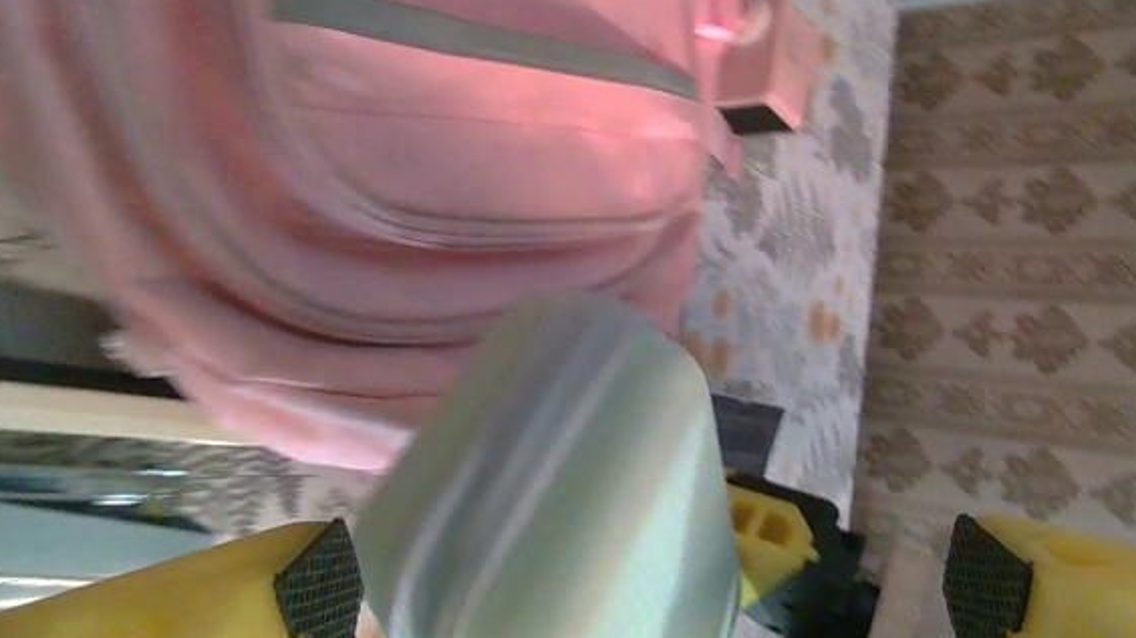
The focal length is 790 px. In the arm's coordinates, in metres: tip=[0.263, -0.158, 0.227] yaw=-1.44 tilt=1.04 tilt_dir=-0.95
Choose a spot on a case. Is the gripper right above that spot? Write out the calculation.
Case: at (552, 532)
Spot straight below the gripper: (63, 405)
Error right in the picture ≈ 0.020 m
Error up in the picture ≈ -0.011 m
Picture right, in the arm's axes = (cos(yaw), sin(yaw)) = (cos(-1.44), sin(-1.44)) = (0.130, -0.991)
Picture up, in the arm's axes = (-sin(yaw), cos(yaw)) = (0.991, 0.130)
Move = error right · picture right + error up · picture up = 0.020 · (0.130, -0.991) + (-0.011) · (0.991, 0.130) = (-0.008, -0.021) m
New position = tip + move = (0.263, -0.158) + (-0.008, -0.021) = (0.255, -0.179) m
Length of the move = √((-0.008)² + (-0.021)²) = 0.022 m
Lined up (within 0.02 m)? 0.022 ≥ 0.02, so no
